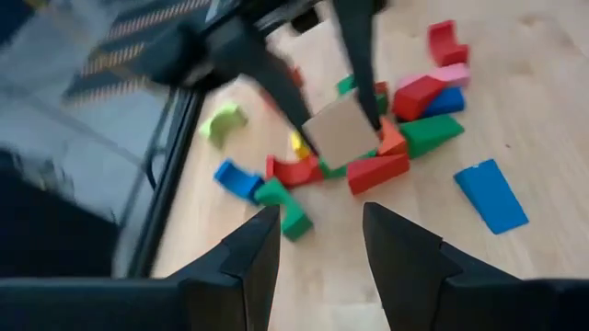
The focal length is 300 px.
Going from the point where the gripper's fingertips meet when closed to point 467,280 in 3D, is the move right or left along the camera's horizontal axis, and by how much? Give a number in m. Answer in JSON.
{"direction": "right", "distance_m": 0.021}

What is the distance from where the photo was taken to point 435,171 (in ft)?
0.975

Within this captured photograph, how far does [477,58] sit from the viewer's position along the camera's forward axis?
0.354m

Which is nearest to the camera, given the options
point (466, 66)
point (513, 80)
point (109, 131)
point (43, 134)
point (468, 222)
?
point (468, 222)

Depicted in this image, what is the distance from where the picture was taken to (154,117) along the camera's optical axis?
2.037 meters

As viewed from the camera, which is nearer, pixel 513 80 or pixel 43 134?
pixel 513 80

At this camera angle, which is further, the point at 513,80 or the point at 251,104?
the point at 251,104

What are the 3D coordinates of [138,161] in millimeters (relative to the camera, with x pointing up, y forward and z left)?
(44, 1823, 974)

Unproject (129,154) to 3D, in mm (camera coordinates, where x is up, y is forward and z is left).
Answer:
(93, 1904, 1077)

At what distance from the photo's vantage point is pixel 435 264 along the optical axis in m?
0.062

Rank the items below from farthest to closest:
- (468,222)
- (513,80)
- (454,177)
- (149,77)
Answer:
(513,80)
(454,177)
(468,222)
(149,77)

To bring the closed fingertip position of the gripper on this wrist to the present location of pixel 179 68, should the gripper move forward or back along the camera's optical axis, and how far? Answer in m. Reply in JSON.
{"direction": "forward", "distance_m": 0.060}

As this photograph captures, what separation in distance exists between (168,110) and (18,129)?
68.74 inches

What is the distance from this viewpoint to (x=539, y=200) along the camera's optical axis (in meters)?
0.252

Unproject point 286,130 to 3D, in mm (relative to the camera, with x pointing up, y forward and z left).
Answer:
(51, 398, 14)

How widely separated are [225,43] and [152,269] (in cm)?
30.0

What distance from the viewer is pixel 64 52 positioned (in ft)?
10.842

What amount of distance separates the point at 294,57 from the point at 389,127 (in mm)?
238

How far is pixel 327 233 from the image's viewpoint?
0.990 ft

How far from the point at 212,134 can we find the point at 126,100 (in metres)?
2.285

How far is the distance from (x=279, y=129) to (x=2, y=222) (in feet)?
4.097

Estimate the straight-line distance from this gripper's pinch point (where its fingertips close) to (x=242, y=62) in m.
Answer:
0.099

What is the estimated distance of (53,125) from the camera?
2507 millimetres

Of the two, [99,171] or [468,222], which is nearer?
[468,222]

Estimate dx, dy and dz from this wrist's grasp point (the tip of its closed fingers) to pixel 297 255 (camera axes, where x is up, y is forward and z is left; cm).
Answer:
(-6.8, 19.0, 0.9)

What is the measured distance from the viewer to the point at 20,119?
2755mm

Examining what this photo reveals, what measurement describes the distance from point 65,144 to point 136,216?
125.4 cm
